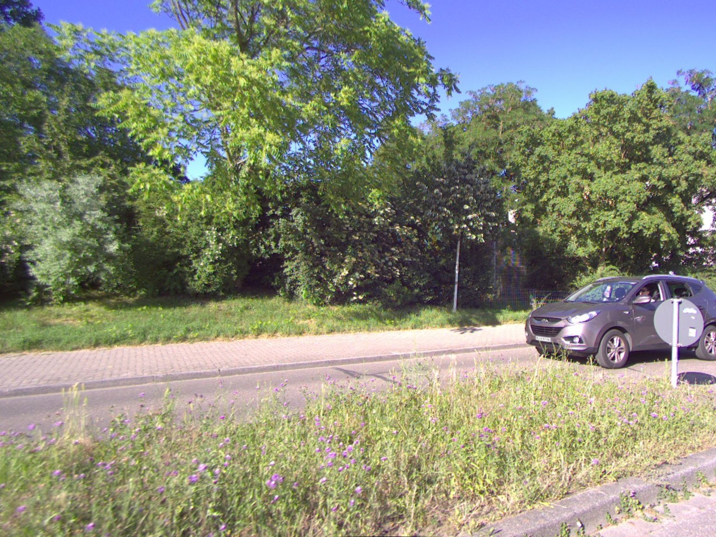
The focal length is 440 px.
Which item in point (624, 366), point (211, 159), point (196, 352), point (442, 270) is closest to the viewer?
point (624, 366)

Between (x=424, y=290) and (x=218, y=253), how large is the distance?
7.85 meters

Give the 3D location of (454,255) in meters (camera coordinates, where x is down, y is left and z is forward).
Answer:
(-0.45, -3.49, 15.68)

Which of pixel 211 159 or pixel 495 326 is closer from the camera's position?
pixel 211 159

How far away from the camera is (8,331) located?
10054 millimetres

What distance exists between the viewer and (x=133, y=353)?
8.75m

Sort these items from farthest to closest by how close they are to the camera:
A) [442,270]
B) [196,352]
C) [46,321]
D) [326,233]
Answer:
[442,270] → [326,233] → [46,321] → [196,352]

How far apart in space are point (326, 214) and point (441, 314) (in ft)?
15.7

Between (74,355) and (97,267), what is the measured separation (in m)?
3.73

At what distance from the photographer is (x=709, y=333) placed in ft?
27.9

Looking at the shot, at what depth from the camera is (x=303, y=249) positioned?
1431 cm

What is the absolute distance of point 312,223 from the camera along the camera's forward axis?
47.2 feet

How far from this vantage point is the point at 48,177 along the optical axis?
13.5 meters

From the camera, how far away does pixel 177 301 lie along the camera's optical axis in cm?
1298

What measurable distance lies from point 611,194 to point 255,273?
44.8 ft

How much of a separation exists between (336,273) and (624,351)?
865cm

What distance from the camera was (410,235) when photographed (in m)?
15.6

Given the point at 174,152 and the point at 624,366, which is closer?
the point at 624,366

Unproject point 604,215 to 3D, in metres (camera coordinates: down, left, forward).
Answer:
(-1.99, -9.69, 16.69)

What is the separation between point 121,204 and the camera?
603 inches

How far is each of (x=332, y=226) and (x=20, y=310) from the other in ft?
27.8

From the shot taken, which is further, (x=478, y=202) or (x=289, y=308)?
(x=478, y=202)

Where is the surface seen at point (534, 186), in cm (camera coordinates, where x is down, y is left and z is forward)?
(-372, -833, 2025)
